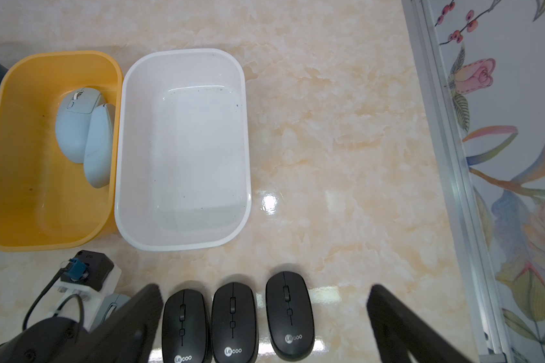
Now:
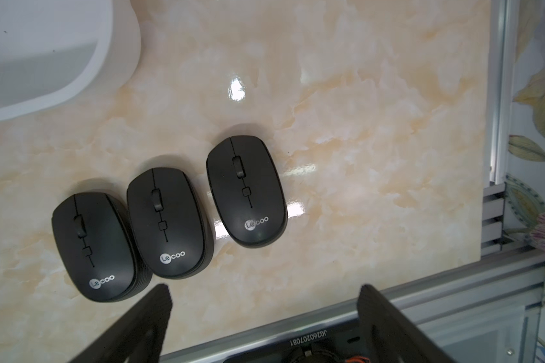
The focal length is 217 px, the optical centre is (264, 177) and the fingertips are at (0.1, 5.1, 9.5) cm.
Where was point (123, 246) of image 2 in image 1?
[202, 335]
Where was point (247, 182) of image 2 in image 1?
[290, 305]
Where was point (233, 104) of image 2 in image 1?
[287, 250]
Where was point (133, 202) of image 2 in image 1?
[217, 303]
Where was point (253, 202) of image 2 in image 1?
[293, 321]
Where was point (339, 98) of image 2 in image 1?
[354, 258]
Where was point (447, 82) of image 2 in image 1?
[428, 260]
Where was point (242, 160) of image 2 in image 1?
[289, 289]
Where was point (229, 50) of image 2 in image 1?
[289, 220]
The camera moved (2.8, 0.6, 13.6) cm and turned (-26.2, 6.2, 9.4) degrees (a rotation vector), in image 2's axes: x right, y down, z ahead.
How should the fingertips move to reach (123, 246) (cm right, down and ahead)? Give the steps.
Same point in image 1: (202, 335)
Lens distortion: small
Without the rotation = (202, 335) rotated by (26.2, -6.2, -9.4) degrees = (205, 225)
Parallax in x = 205 − 123 = 82 px
Pixels from centre = 205 − 264 = -59 px
Depth = (focal length × move right − pixels from centre × move ahead) / parallax = (217 × 2.8 − (-59) × 13.6) / 82 = (607.6 − (-802.4)) / 82 = 1410 / 82 = 17.2 cm
Right of the camera ≈ -11.2 cm
Down from the camera ≈ 5.2 cm
Offset = (right, down, depth) − fingertips = (-11.2, 5.2, 17.2) − (0.1, 5.1, 9.5) = (-11.3, 0.1, 7.7) cm
Between the fingers? no
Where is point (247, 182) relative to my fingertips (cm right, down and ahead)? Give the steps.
Same point in image 1: (290, 305)
Lens distortion: small
Without the rotation = (290, 305) rotated by (26.2, -6.2, -9.4) degrees = (274, 190)
Parallax in x = 274 − 247 = 27 px
Pixels from centre = 274 − 264 = 10 px
Depth = (focal length × move right − pixels from centre × move ahead) / parallax = (217 × 2.8 − 10 × 13.6) / 27 = (607.6 − 136) / 27 = 471.6 / 27 = 17.5 cm
Right of the camera = (x − centre x) × depth / focal length = (247 − 264) × 17.5 / 217 = -1.4 cm
Down from the camera = (y − centre y) × depth / focal length = (182 − 177) × 17.5 / 217 = 0.4 cm
Offset = (right, down, depth) − fingertips = (-1.4, 0.4, 17.5) − (0.1, 5.1, 9.5) = (-1.5, -4.7, 8.0) cm
Between the fingers? no
